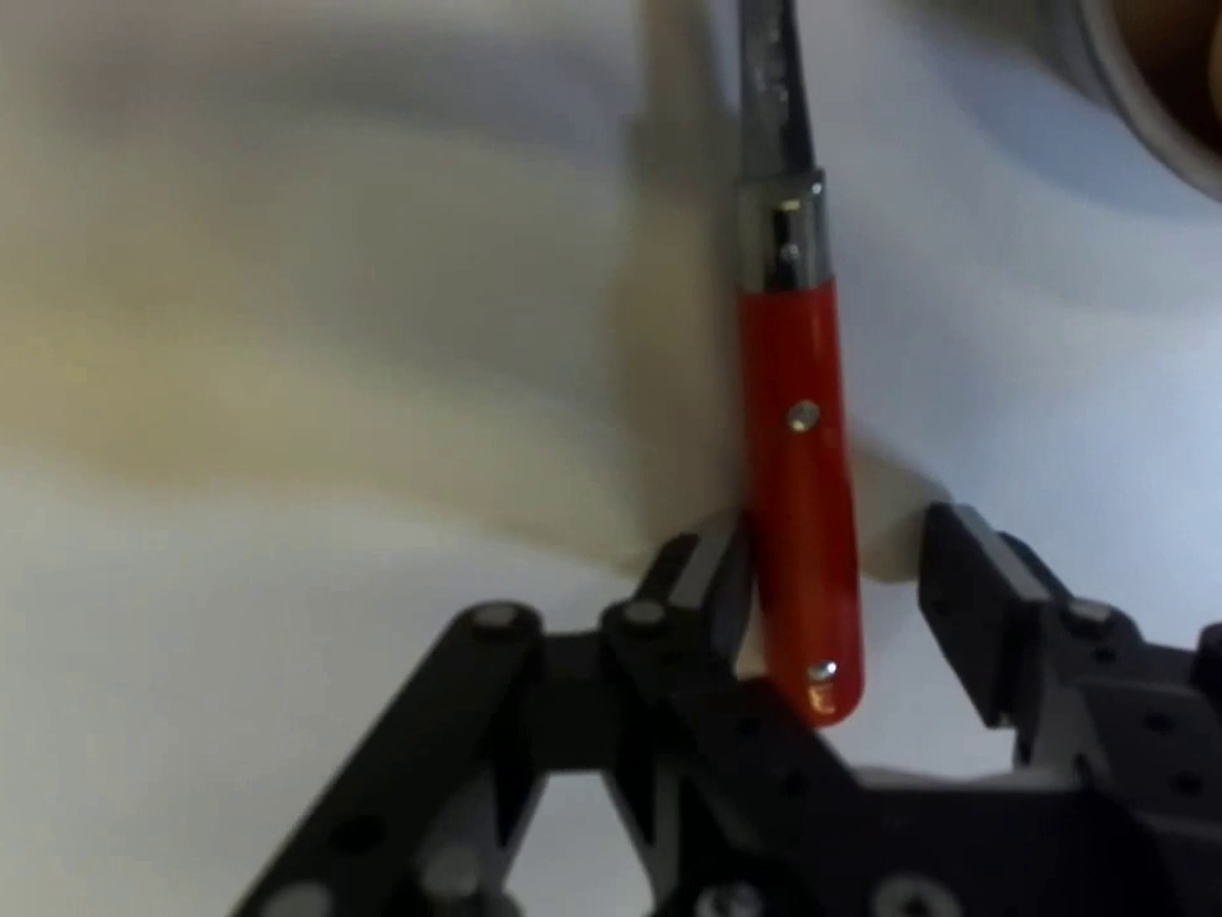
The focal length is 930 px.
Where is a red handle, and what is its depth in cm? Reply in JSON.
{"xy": [802, 470], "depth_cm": 14.5}
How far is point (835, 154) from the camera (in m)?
0.143
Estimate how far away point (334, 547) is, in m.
0.161
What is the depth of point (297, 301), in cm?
14.4
